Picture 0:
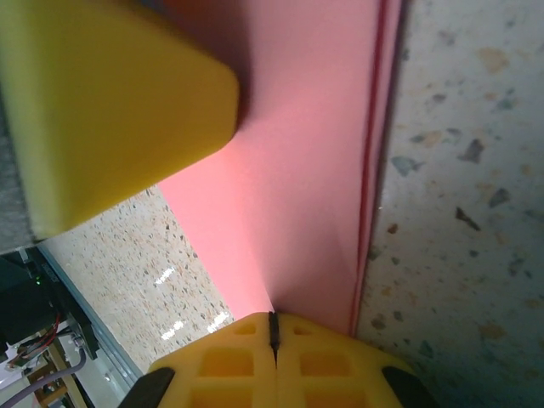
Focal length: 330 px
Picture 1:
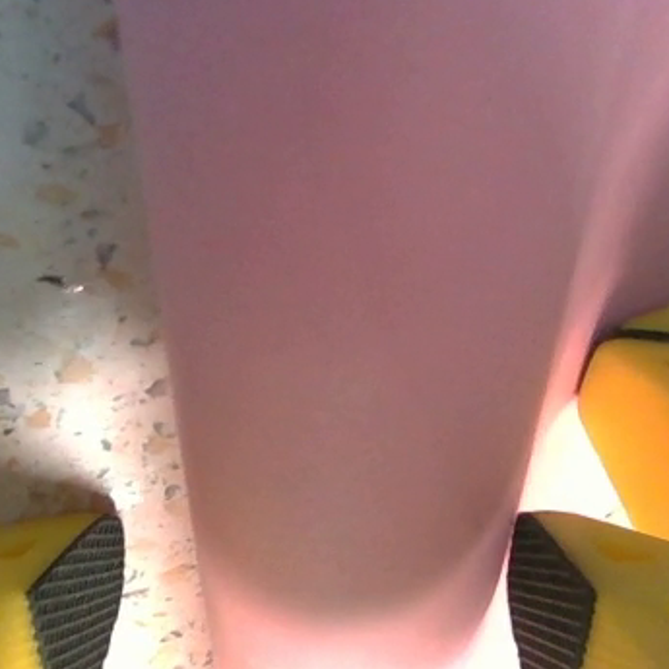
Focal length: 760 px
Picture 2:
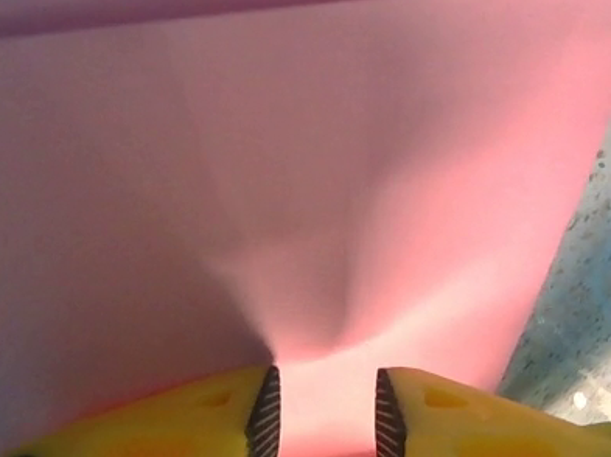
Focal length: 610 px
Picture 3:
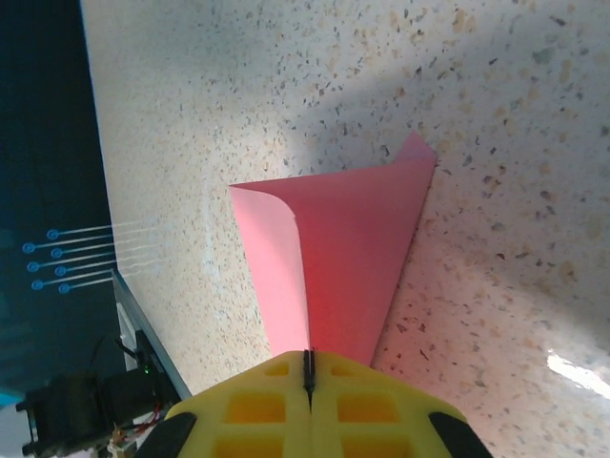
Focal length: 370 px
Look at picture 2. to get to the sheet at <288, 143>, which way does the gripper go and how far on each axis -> 0.005 metres left; 0.043 metres up; 0.002 metres back
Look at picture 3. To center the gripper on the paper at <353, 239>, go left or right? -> Right
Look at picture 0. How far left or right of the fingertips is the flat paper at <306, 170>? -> 0.005 metres right
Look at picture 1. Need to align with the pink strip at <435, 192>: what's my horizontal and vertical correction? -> 0.013 metres right; 0.044 metres up
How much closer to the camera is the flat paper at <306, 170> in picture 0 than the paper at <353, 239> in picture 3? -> 0.043 metres
